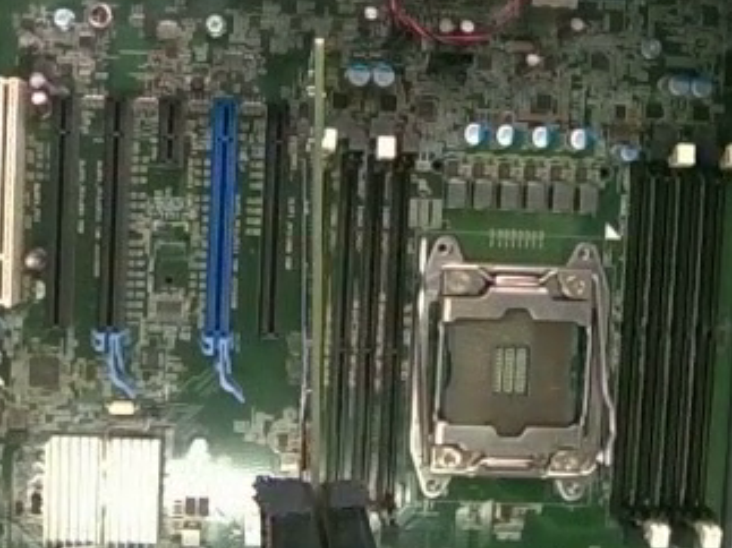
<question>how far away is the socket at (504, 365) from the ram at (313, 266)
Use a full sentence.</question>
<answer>The segment joining the ram at (313, 266) and the socket at (504, 365) has a length of 8.5 centimetres.</answer>
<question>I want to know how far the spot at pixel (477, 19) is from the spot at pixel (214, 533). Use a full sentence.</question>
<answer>The real-world distance between the spot at pixel (477, 19) and the spot at pixel (214, 533) is approximately 22.8 centimetres.</answer>
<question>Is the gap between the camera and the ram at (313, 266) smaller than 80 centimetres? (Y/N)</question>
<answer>Y</answer>
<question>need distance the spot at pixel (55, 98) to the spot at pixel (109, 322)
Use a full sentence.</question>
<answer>The 3D distance between the spot at pixel (55, 98) and the spot at pixel (109, 322) comes to 8.8 centimetres.</answer>
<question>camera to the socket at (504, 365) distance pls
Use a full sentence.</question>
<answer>The socket at (504, 365) has a depth from the camera of 36.1 centimetres.</answer>
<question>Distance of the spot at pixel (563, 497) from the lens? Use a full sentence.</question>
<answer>From the lens, the spot at pixel (563, 497) is about 37.2 centimetres away.</answer>
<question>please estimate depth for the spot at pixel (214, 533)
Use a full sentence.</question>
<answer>The camera sees the spot at pixel (214, 533) at a depth of 35.5 centimetres.</answer>
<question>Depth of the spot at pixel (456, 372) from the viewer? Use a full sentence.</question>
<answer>The camera's distance to the spot at pixel (456, 372) comes out to 35.9 centimetres.</answer>
